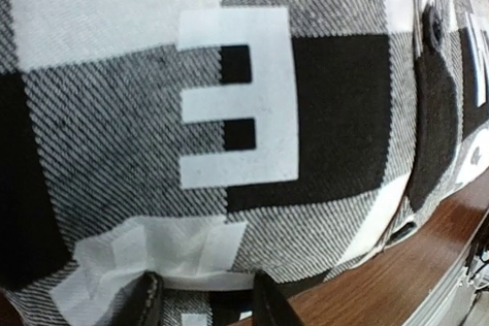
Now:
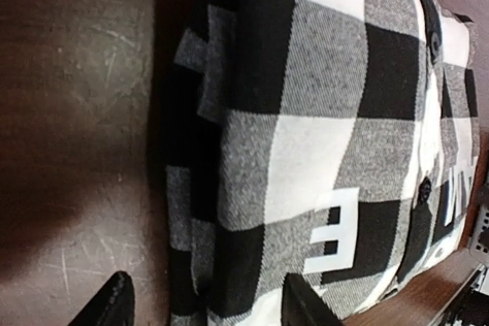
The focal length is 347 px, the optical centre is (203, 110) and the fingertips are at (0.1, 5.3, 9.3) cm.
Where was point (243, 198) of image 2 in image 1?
out of view
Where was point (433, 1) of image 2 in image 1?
out of view
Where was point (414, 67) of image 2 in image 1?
out of view
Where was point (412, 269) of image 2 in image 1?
[436, 185]
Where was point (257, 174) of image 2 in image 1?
out of view
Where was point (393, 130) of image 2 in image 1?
out of view
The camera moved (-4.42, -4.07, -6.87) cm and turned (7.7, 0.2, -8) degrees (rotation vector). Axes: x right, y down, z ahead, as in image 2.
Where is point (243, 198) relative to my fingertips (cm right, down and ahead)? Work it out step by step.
In image 1: out of view, so can't triangulate
Estimated depth ~ 10.4 cm
Right of the camera = (x - centre x) * depth / focal length = (243 - 203) * 10.4 / 347 = 1.2 cm
Down from the camera = (y - centre y) * depth / focal length = (198 - 110) * 10.4 / 347 = 2.6 cm
From the fingertips = (right, down, depth) - fingertips = (1.2, 2.6, 10.4) - (0.1, 5.3, 9.3) = (1.1, -2.7, 1.1) cm
If I closed now, would that point be between the fingertips? no
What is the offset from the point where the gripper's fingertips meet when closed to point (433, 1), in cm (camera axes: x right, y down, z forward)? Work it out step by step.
In image 1: out of view, so can't triangulate
Estimated depth ~ 15.6 cm
Right of the camera ~ 12.7 cm
Down from the camera ~ -6.0 cm
From the fingertips = (right, down, depth) - fingertips = (12.7, -6.0, 15.6) - (0.1, 5.3, 9.3) = (12.6, -11.3, 6.3) cm
If I closed now, would that point be between the fingertips? no
